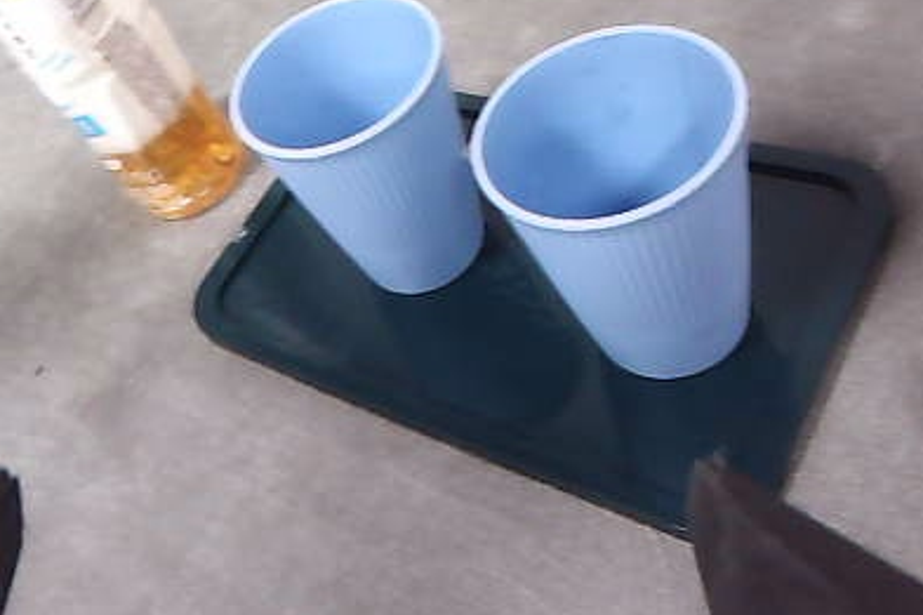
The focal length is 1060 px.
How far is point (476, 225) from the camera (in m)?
0.442
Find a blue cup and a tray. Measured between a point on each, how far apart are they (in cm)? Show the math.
Blue cup: pixel (344, 104), depth ≈ 43.0 cm
Tray: pixel (481, 364), depth ≈ 41.6 cm
Offset across the image ≈ 11.7 cm
Depth offset = 43.0 − 41.6 = 1.4 cm
Distance = √(offset across the image² + depth offset²) = √(11.7² + 1.4²) = 11.8 cm
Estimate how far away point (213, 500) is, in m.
0.432
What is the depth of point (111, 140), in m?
0.494
